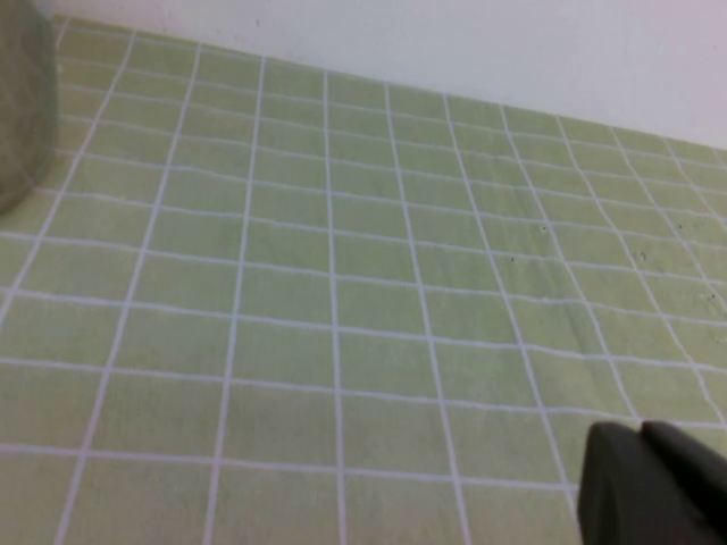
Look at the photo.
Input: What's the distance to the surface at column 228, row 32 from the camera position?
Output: About 20.4 inches.
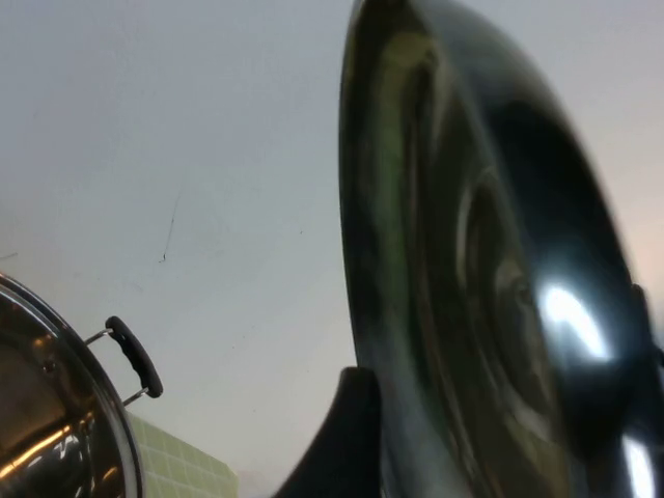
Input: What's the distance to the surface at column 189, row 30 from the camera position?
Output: About 15.2 inches.
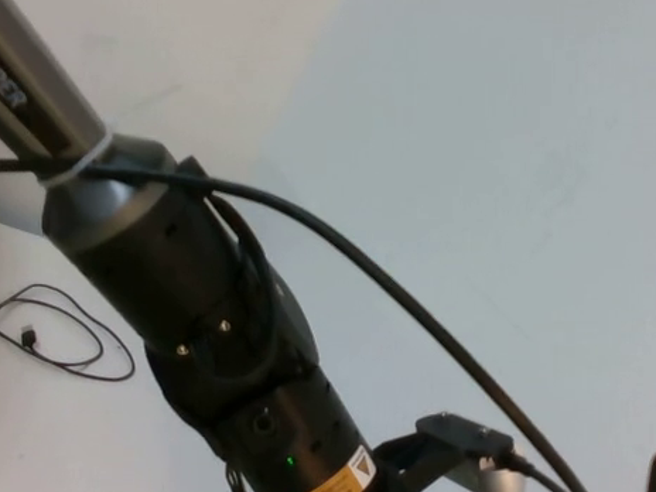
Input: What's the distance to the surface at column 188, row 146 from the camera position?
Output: About 48.0 inches.
